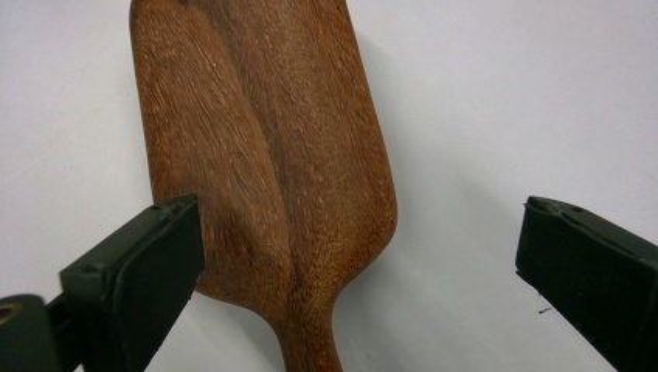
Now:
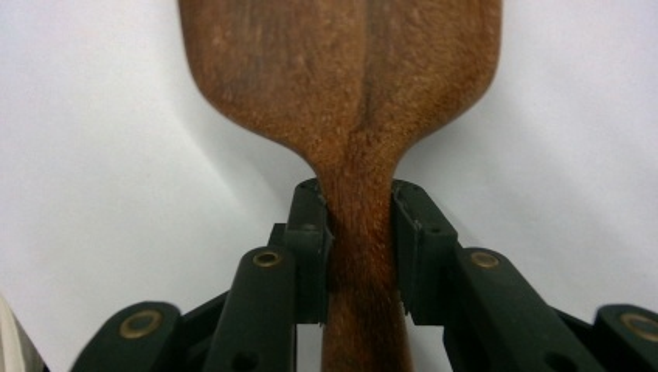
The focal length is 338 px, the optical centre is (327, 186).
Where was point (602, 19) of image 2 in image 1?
[477, 165]
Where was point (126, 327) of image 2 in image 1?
on the gripper
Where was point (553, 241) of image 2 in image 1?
[472, 347]
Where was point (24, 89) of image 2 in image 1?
[17, 257]
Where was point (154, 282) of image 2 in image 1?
out of view
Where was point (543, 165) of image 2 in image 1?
[454, 282]
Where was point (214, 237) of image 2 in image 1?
out of view
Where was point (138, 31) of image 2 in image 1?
[120, 200]
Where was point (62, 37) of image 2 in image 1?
[55, 210]
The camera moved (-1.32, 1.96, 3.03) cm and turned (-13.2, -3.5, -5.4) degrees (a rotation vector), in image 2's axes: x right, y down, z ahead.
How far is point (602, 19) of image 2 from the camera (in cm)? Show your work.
In image 1: (477, 165)
Lens distortion: small
Without the rotation = (477, 165) rotated by (13.2, 3.5, 5.4) degrees = (514, 99)
Disparity in x = 514 - 602 = -88 px
Pixels from centre = 514 - 327 = 187 px
Depth = (focal length × move right - pixels from centre × move ahead) / disparity = (338 × (-1.32) - 187 × 3.03) / (-88) = (-446.16 - 566.61) / (-88) = -1012.77 / (-88) = 11.5 cm
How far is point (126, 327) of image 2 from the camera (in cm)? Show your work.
In image 1: it moves with the camera, so can't triangulate
Estimated depth ≈ 5.6 cm
